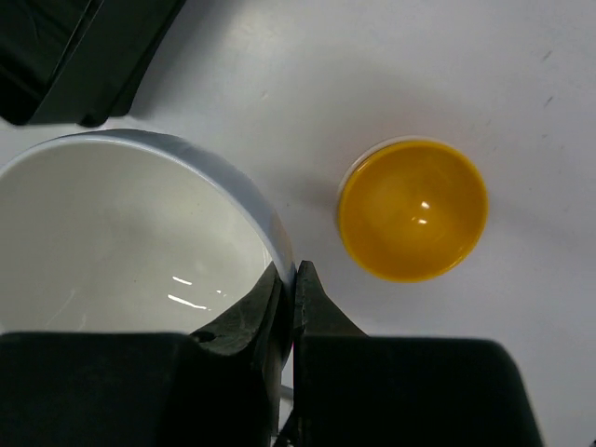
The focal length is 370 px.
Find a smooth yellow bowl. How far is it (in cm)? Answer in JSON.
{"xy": [413, 209], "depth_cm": 31.1}
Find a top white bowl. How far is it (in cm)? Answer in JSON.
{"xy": [133, 230], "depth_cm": 17.2}
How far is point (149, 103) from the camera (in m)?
0.318
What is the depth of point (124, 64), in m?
0.260
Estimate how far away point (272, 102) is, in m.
0.316
